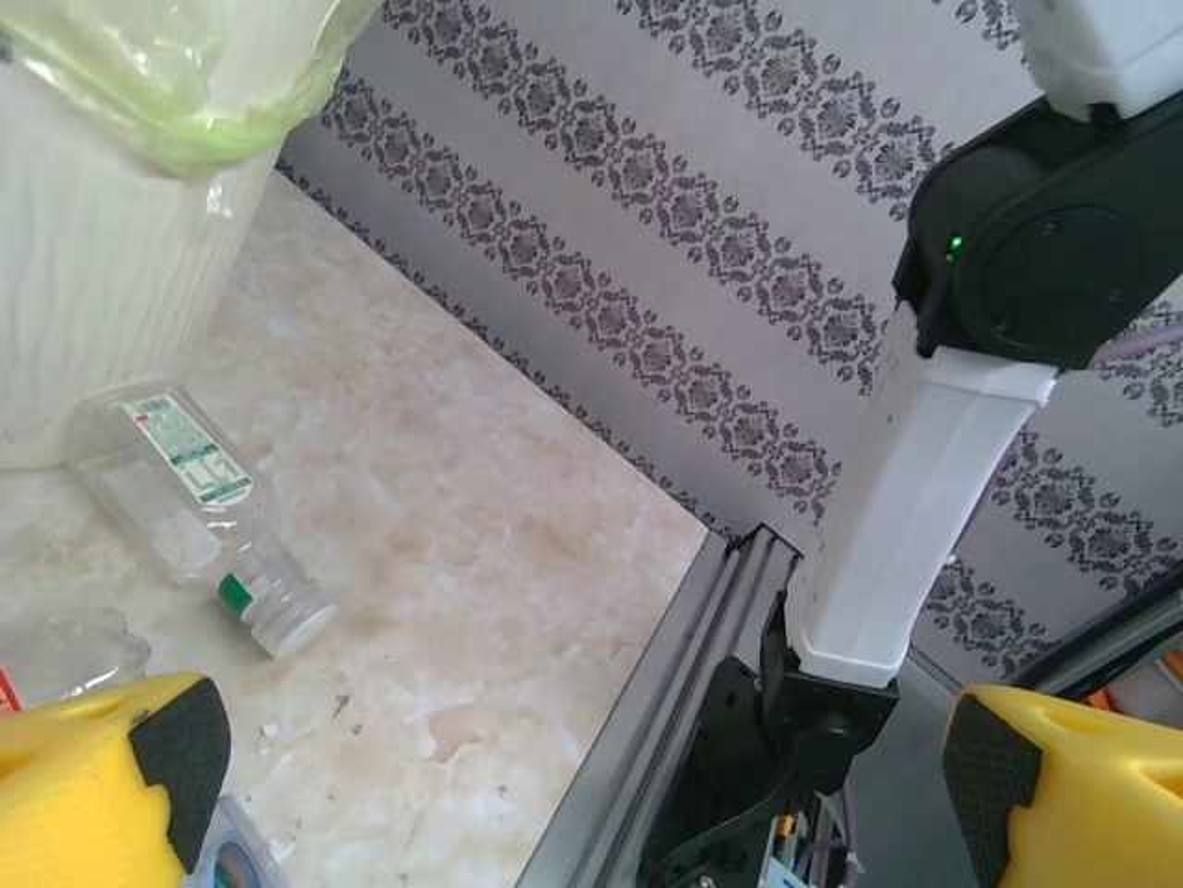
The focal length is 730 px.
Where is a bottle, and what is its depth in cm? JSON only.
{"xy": [150, 454], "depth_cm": 36.8}
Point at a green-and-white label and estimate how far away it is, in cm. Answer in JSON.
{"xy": [215, 480], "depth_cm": 37.0}
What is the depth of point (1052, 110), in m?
0.28
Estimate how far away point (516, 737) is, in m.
0.43
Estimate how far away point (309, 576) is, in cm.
38.8
